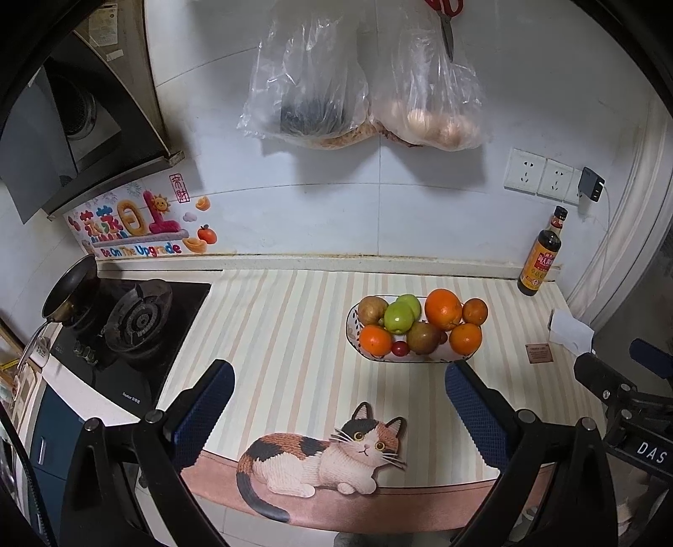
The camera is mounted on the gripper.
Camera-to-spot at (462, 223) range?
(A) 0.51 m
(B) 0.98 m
A
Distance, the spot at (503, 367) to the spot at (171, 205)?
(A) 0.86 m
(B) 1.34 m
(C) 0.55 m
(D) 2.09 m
A
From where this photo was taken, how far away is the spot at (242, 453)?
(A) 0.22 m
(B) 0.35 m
B
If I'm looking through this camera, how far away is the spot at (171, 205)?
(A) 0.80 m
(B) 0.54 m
B
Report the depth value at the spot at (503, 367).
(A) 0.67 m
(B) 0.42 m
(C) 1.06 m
B
